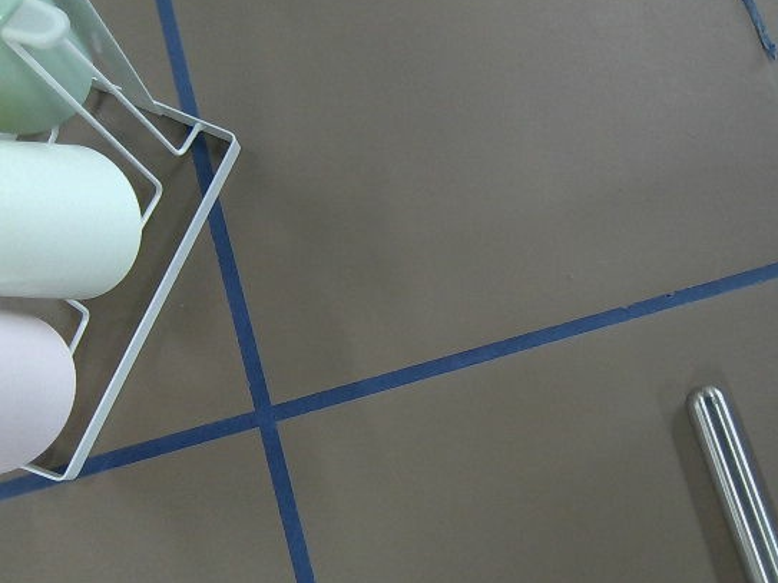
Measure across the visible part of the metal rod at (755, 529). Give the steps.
Actual size ~ 2.4 cm
Endpoints: (734, 537), (770, 524)
Size in the image = sqrt((770 - 734)**2 + (537 - 524)**2) = 38 px
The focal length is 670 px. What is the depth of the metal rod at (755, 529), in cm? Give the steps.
Distance from the camera = focal length * actual size / size in the image = 670 * 2.4 / 38 = 42.3 cm
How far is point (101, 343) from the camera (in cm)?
39.4
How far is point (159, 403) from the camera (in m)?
0.392
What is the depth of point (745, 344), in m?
0.434
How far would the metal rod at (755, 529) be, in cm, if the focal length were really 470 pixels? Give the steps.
Distance from the camera = focal length * actual size / size in the image = 470 * 2.4 / 38 = 29.7 cm
